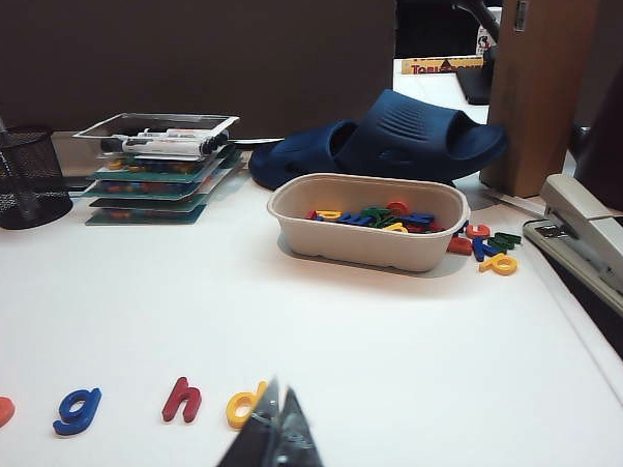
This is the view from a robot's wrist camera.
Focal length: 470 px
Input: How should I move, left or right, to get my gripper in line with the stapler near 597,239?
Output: right
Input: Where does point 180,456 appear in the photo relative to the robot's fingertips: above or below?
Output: below
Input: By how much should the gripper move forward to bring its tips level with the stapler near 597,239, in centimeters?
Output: 26.3
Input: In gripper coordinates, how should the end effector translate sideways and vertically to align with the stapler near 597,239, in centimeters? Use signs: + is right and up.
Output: (22.8, -13.6)
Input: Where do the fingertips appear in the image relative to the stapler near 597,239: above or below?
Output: below
